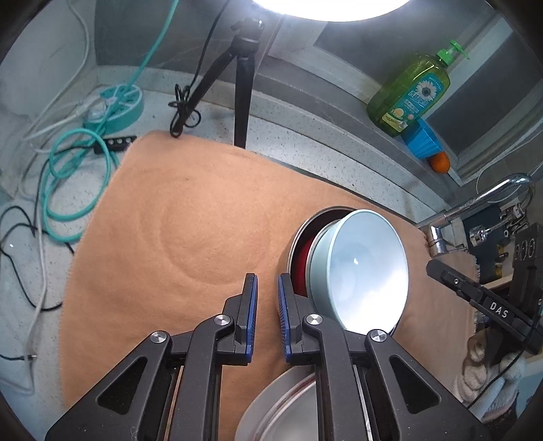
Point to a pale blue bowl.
(363,268)
